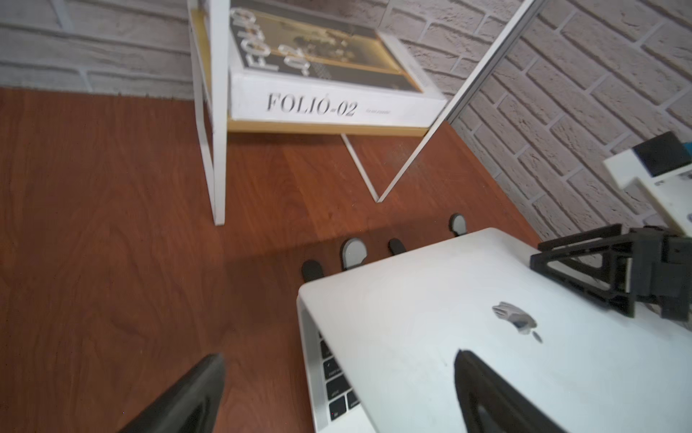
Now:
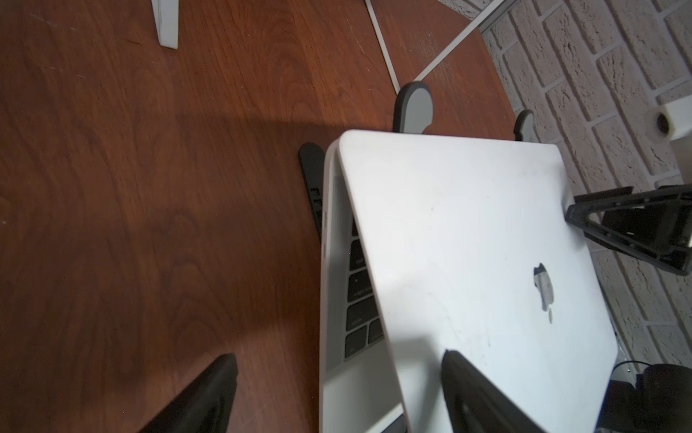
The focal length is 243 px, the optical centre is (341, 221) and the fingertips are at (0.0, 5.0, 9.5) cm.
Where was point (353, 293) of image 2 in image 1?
[328, 373]
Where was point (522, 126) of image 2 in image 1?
[453, 225]
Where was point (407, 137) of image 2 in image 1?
[349, 272]
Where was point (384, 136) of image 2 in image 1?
[331, 278]
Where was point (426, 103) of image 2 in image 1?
[358, 248]
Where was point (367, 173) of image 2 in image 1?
[322, 303]
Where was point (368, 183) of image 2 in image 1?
[323, 308]
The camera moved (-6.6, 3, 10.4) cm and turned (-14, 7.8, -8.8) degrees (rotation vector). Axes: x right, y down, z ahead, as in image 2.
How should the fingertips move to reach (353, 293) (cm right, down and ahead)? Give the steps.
Match in image 1: (328, 373)
Lens distortion: small
Without the rotation = (328, 373) rotated by (14, -7.8, 8.8) degrees = (281, 297)
Parallax in x = 281 − 353 = -72 px
Pixels from centre = 281 − 341 = -60 px
Depth = (focal length × move right − pixels from centre × move ahead) ÷ parallax = (243 × (-6.6) − (-60) × 10.4) ÷ (-72) = (-1603.8 − (-624)) ÷ (-72) = -979.8 ÷ (-72) = 13.6 cm
Right of the camera ≈ 0.7 cm
Down from the camera ≈ 3.8 cm
Offset = (right, down, depth) − fingertips = (0.7, 3.8, 13.6) − (0.0, 5.0, 9.5) = (0.7, -1.2, 4.1) cm
Between the fingers? no
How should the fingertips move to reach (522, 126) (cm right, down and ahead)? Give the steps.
Match in image 1: (453, 225)
Lens distortion: small
Without the rotation = (453, 225) rotated by (14, -7.8, 8.8) degrees = (419, 180)
Parallax in x = 419 − 522 = -103 px
Pixels from centre = 419 − 341 = 78 px
Depth = (focal length × move right − pixels from centre × move ahead) ÷ parallax = (243 × (-6.6) − 78 × 10.4) ÷ (-103) = (-1603.8 − 811.2) ÷ (-103) = -2415 ÷ (-103) = 23.4 cm
Right of the camera ≈ 17.5 cm
Down from the camera ≈ -8.6 cm
Offset = (right, down, depth) − fingertips = (17.5, -8.6, 23.4) − (0.0, 5.0, 9.5) = (17.5, -13.6, 13.9) cm
Between the fingers? no
